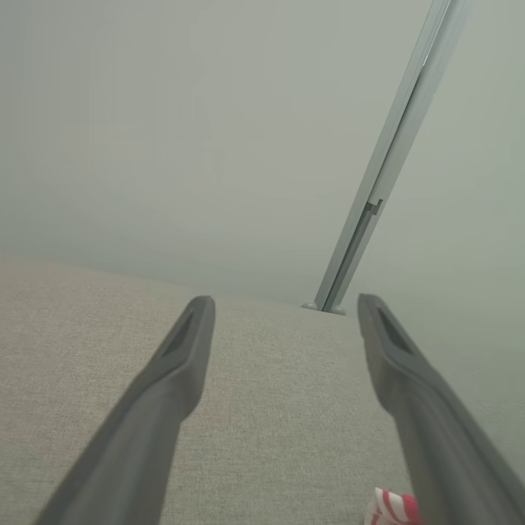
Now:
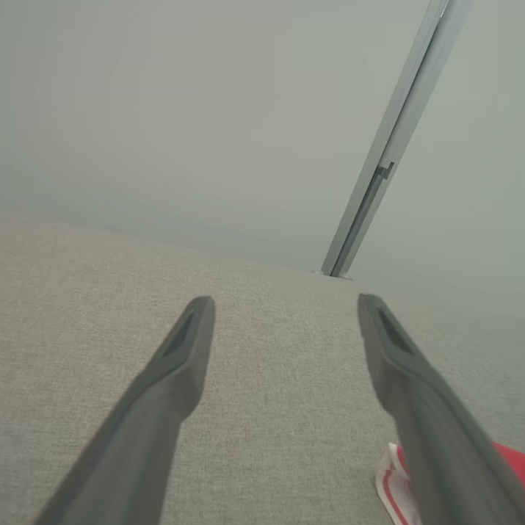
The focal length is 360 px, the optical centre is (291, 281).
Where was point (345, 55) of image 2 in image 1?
[334, 101]
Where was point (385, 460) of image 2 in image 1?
[372, 504]
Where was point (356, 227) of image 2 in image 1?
[348, 260]
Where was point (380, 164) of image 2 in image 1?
[369, 201]
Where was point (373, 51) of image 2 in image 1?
[361, 97]
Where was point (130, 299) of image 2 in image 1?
[127, 343]
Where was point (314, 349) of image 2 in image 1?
[305, 390]
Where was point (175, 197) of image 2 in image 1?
[172, 233]
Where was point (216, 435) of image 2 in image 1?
[209, 481]
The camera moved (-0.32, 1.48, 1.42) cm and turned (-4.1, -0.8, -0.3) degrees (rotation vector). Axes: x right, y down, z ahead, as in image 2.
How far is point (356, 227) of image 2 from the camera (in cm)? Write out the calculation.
Match in image 1: (348, 260)
Lens distortion: small
Corrected for the turn = (348, 260) rotated by (4.1, 0.8, 0.3) degrees = (354, 234)
Parallax in y = 234 − 227 = 7 px, too small to triangulate
Depth by eye ≈ 75.9 cm
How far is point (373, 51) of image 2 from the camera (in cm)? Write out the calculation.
Match in image 1: (361, 97)
Lens distortion: too large to triangulate
Depth by eye ≈ 58.8 cm
